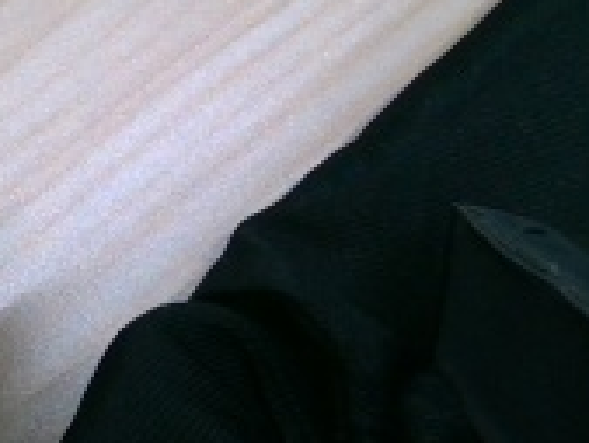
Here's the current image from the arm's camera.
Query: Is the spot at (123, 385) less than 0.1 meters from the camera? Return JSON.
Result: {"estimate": true}
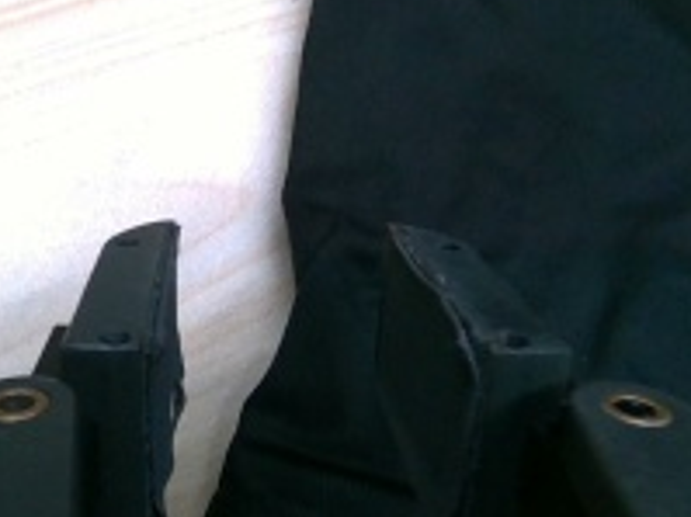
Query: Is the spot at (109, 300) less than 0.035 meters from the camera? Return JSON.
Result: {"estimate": false}
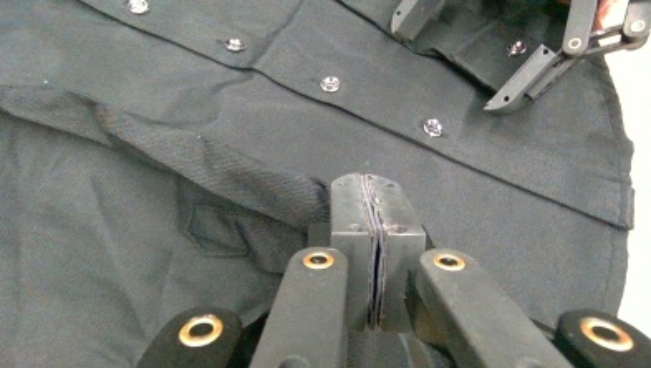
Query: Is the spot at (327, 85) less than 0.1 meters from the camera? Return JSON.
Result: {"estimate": false}
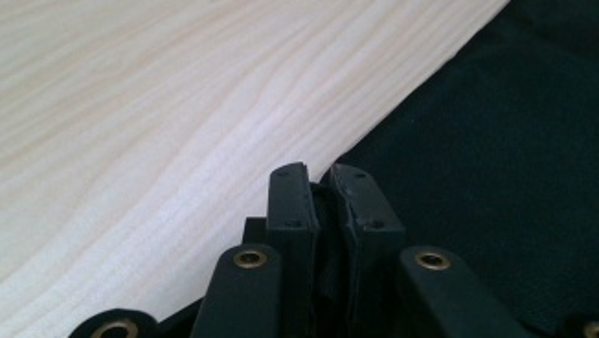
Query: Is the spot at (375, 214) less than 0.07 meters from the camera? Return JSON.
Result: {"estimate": false}
